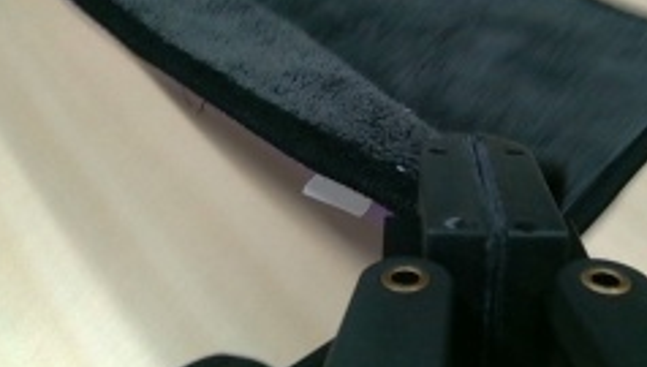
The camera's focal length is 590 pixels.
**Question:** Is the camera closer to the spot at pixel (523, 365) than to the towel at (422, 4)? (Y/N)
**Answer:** Y

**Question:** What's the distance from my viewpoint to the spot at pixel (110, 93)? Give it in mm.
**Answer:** The distance from the camera to the spot at pixel (110, 93) is 270 mm.

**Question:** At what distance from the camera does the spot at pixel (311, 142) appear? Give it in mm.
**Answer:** From where the picture was taken, the spot at pixel (311, 142) is about 161 mm away.

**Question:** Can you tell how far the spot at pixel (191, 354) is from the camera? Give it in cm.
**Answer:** Relative to the camera, the spot at pixel (191, 354) sits at a depth of 19.4 cm.

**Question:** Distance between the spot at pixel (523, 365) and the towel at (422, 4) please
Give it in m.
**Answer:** A string stretched from the spot at pixel (523, 365) to the towel at (422, 4) would measure 0.236 m.

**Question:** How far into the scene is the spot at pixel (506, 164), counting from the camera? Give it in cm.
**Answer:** The z-distance from the camera to the spot at pixel (506, 164) is 9.9 cm.

